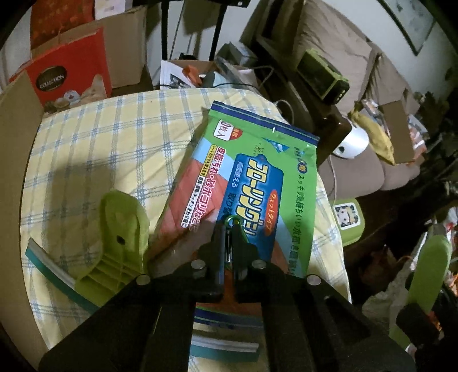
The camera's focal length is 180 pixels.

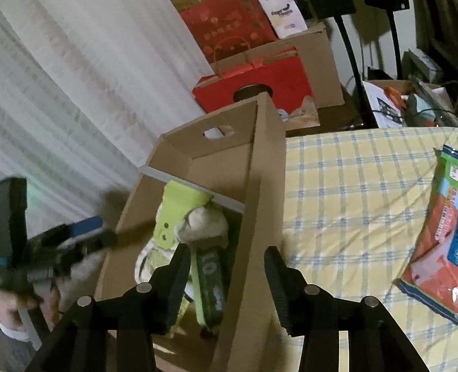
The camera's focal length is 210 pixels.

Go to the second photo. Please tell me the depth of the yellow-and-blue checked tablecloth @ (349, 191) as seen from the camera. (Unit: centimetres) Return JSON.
{"result_cm": 23.7}
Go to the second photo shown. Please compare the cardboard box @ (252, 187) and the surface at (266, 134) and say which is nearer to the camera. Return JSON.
{"result": "cardboard box @ (252, 187)"}
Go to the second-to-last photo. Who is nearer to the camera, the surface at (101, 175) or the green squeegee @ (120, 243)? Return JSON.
{"result": "green squeegee @ (120, 243)"}
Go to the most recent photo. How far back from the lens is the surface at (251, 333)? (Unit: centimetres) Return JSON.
{"result_cm": 14.3}
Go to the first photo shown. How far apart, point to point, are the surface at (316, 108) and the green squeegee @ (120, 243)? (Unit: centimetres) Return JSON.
{"result_cm": 42.9}
